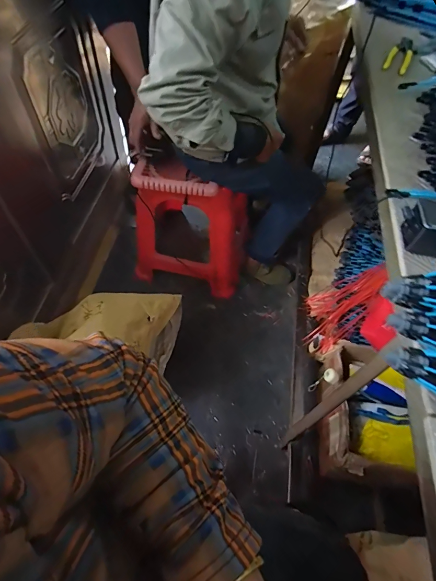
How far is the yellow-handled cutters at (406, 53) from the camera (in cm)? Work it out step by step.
Opposite edges: (404, 37), (386, 70)
Physical size ≈ 8.2 cm
Size in the image = √((404 − 386)² + (70 − 37)²) = 38 px
Focal length ≈ 340 px
Distance from the camera = focal length × physical size / size in the image = 340 × 8.2 / 38 = 73.4 cm
